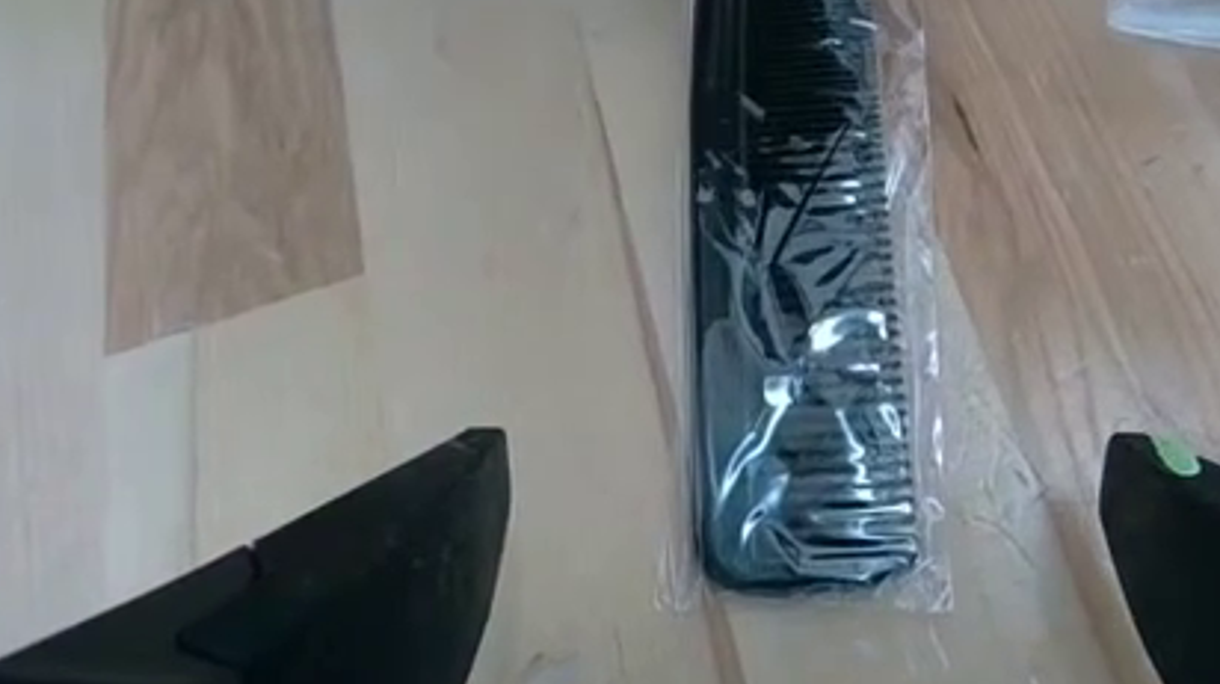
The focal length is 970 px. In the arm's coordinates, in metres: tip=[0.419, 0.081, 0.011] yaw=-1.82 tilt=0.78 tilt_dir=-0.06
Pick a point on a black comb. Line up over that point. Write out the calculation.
Black comb: at (806, 433)
Spot straight below the gripper: (826, 507)
Gap right in the picture ≈ -0.001 m
Gap up in the picture ≈ 0.010 m
Picture right, in the arm's axes = (cos(yaw), sin(yaw)) = (cos(-1.82), sin(-1.82)) = (-0.247, -0.969)
Picture up, in the arm's axes = (-sin(yaw), cos(yaw)) = (0.969, -0.247)
Move = gap right · picture right + gap up · picture up = -0.001 · (-0.247, -0.969) + 0.010 · (0.969, -0.247) = (0.010, -0.002) m
Goal = tip + move = (0.419, 0.081) + (0.010, -0.002) = (0.429, 0.079) m
Length of the move = √(0.010² + (-0.002)²) = 0.010 m
Lined up already (within 0.02 m)? 0.010 < 0.02, so yes
